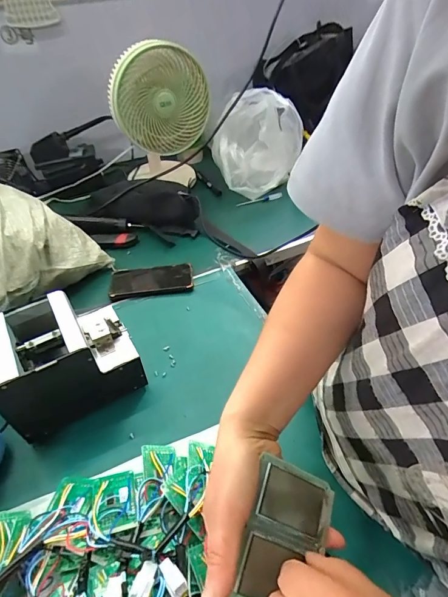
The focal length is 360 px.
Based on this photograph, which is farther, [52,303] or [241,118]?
[241,118]

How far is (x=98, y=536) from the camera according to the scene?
38.6 cm

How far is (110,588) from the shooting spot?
34.0 centimetres

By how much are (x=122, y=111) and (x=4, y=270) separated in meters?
0.440

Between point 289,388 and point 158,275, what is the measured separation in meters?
0.503

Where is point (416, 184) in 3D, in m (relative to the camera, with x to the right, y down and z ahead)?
(0.121, -0.072, 0.229)

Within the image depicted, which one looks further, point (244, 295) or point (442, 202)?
point (244, 295)

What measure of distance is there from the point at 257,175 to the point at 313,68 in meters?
0.374

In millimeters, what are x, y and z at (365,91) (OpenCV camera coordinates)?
(93, -136, 239)

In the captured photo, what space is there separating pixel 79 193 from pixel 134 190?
248mm

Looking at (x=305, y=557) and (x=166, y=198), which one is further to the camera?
(x=166, y=198)

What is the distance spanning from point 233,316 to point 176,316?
107 millimetres

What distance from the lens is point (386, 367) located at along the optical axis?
288mm

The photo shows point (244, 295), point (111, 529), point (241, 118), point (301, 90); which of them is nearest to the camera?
point (111, 529)

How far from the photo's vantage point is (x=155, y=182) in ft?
2.844

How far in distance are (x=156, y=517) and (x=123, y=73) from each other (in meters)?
0.820

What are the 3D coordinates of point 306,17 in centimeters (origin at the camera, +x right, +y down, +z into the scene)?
(23.1, -78.4, 101.5)

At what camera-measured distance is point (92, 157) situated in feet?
3.295

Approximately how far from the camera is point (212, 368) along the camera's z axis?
0.607 meters

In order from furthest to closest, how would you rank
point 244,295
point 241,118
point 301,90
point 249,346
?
point 301,90 > point 241,118 > point 244,295 > point 249,346

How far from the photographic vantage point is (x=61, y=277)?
71.1 cm

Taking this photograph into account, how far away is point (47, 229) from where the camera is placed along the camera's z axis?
27.54 inches

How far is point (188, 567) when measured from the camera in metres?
0.381
